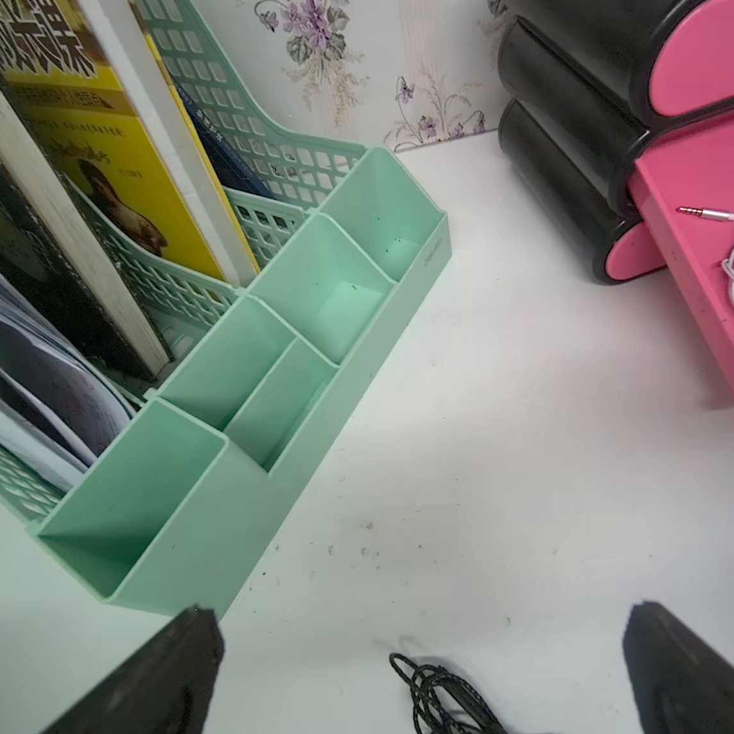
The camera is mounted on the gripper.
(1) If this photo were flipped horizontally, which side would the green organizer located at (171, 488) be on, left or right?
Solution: Right.
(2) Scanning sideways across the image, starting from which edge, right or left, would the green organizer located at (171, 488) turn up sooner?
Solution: Left.
